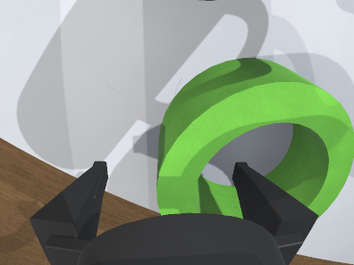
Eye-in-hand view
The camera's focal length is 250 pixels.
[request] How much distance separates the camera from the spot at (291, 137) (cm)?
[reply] 16.4 cm
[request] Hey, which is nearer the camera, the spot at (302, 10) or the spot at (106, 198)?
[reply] The spot at (302, 10)
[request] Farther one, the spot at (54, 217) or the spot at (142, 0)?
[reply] The spot at (142, 0)
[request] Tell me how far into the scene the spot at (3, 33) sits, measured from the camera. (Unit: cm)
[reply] 11.9 cm
